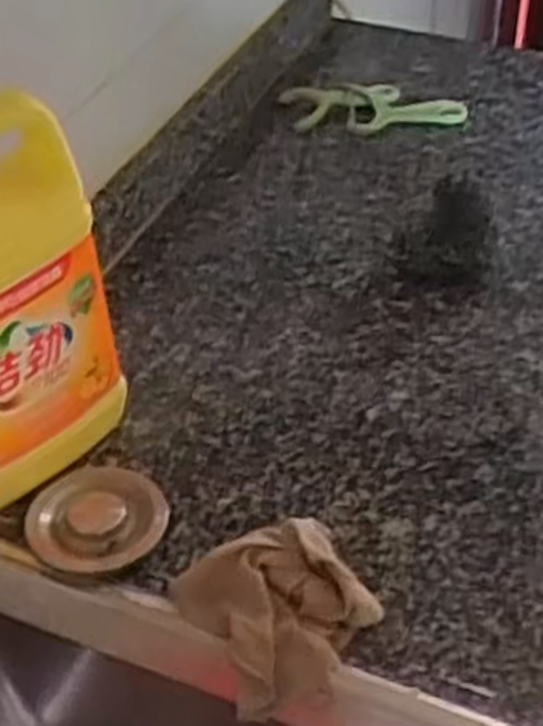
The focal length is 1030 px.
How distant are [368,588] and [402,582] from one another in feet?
0.069

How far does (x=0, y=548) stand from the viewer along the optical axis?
627 mm

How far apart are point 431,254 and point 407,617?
0.315 metres

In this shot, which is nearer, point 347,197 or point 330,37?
point 347,197

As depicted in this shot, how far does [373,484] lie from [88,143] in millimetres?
492

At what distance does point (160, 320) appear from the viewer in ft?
2.593

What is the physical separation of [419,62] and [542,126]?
15.9cm

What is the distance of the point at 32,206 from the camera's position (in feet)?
1.836

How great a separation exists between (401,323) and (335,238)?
117 millimetres

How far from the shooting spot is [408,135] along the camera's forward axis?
3.189 ft

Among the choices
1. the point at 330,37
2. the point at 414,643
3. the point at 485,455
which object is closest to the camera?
the point at 414,643

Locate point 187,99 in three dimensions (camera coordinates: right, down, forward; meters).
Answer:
(-0.074, -0.232, 0.932)

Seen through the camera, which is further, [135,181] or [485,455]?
[135,181]

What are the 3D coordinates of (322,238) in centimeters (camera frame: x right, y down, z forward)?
(4.2, -10.2, 85.7)

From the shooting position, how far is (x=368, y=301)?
0.797m

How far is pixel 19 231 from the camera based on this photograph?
56.2 cm

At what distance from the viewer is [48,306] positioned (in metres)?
0.585

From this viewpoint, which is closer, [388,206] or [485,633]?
[485,633]

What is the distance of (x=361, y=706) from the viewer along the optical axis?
0.546 meters

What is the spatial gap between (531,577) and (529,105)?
54.4cm

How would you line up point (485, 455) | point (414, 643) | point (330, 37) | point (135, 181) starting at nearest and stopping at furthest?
point (414, 643)
point (485, 455)
point (135, 181)
point (330, 37)

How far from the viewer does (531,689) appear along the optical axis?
549mm

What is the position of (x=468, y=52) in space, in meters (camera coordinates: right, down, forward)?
(0.198, -0.309, 1.051)
